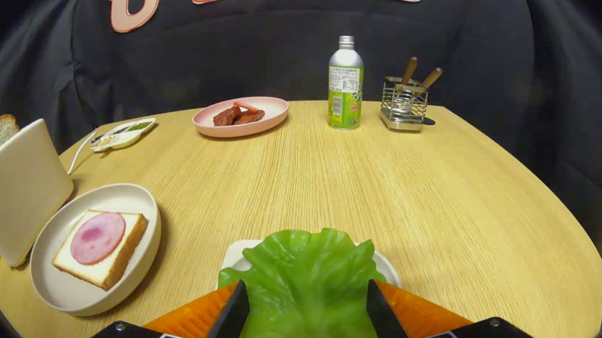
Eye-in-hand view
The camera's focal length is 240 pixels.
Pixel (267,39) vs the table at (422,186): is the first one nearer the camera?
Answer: nope
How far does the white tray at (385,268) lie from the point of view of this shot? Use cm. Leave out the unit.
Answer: 16.7
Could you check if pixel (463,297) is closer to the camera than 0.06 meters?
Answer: nope
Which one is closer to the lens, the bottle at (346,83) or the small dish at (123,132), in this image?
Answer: bottle
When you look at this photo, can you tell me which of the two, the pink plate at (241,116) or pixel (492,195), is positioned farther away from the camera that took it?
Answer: pink plate at (241,116)
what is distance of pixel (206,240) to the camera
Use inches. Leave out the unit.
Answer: 9.1
